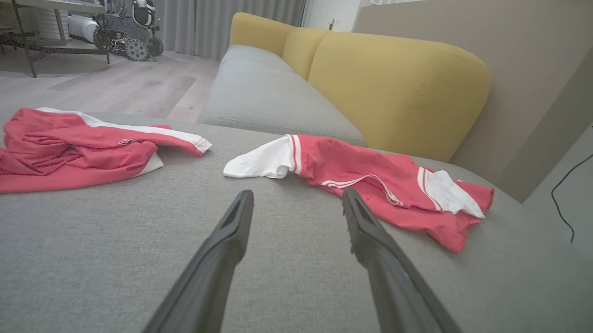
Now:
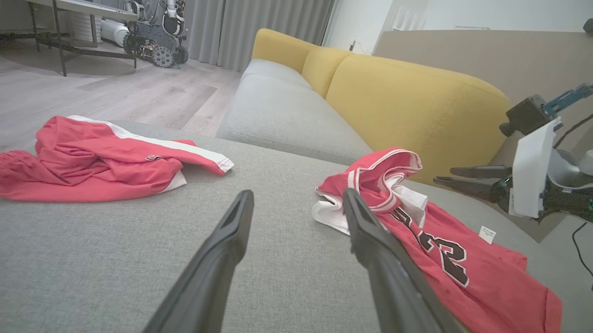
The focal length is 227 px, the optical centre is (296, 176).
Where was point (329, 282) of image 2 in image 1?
[311, 246]
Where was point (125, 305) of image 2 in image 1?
[106, 281]
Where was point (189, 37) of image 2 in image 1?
[162, 28]
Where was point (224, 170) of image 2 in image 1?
[202, 150]
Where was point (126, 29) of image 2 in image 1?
[95, 24]
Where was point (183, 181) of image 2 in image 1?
[160, 163]
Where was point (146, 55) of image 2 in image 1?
[119, 49]
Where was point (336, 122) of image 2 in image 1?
[318, 102]
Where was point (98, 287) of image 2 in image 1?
[78, 267]
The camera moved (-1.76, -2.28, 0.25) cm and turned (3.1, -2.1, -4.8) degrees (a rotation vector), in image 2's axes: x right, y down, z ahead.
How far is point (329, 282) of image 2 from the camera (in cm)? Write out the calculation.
In image 1: (311, 246)
Lens distortion: small
Without the rotation = (311, 246) rotated by (-3.1, 2.1, 4.8) degrees = (313, 261)
Parallax in y = 261 - 282 = -21 px
Pixels from centre = 261 - 176 = 85 px
Depth = (focal length · move down - pixels from centre · move ahead) / parallax = (227 · (-2.28) - 85 · 0.25) / (-21) = (-517.56 - 21.25) / (-21) = -538.81 / (-21) = 25.7 cm
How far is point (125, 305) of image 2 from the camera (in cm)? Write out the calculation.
In image 1: (106, 281)
Lens distortion: too large to triangulate
Depth by eye ≈ 18.2 cm
